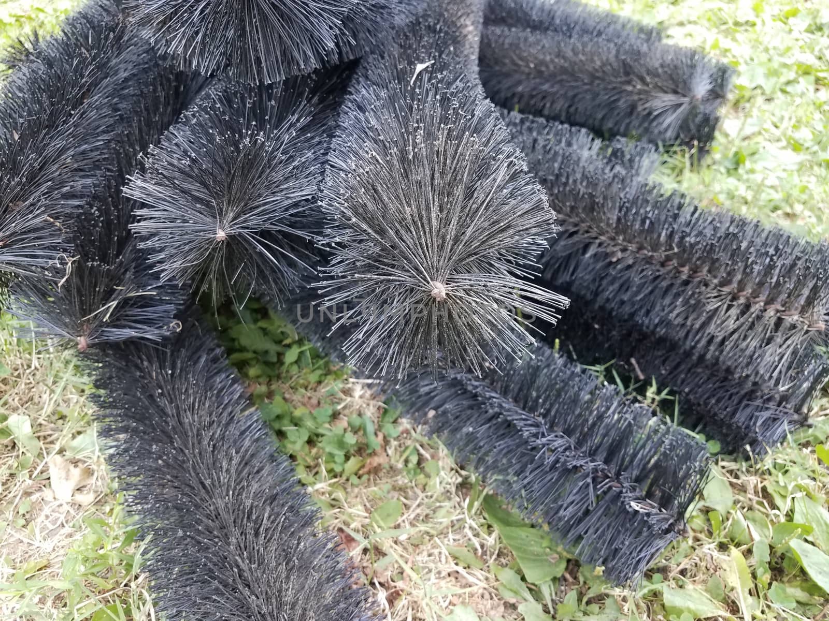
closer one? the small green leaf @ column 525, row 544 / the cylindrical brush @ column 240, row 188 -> The cylindrical brush
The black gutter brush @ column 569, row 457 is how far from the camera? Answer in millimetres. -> 408 millimeters
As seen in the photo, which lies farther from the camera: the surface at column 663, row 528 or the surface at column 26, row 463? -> The surface at column 26, row 463
